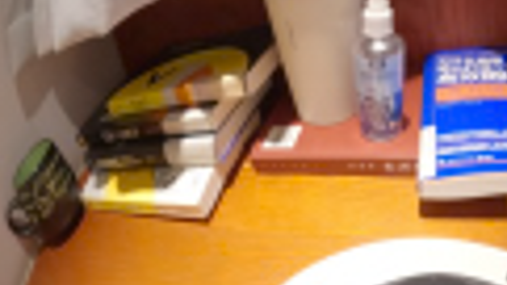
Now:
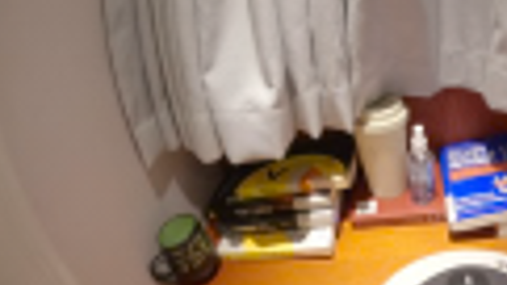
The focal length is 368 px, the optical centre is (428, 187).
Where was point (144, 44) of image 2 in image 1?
out of view
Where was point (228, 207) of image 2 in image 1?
[97, 130]
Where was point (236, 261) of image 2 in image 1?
[98, 212]
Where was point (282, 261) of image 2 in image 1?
[145, 220]
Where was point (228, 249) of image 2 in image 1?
[91, 192]
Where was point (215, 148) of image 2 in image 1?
[47, 30]
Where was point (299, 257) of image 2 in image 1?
[163, 216]
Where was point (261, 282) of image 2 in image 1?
[114, 252]
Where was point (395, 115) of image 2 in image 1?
out of view
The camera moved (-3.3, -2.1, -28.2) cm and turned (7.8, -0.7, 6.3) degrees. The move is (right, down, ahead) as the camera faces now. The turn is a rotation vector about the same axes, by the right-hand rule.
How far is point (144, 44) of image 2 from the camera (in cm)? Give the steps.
Same point in image 1: out of view, so can't triangulate
Estimated depth ≈ 38.9 cm
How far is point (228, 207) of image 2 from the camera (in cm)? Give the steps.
Same point in image 1: (97, 130)
Lens distortion: too large to triangulate
Estimated depth ≈ 57.0 cm
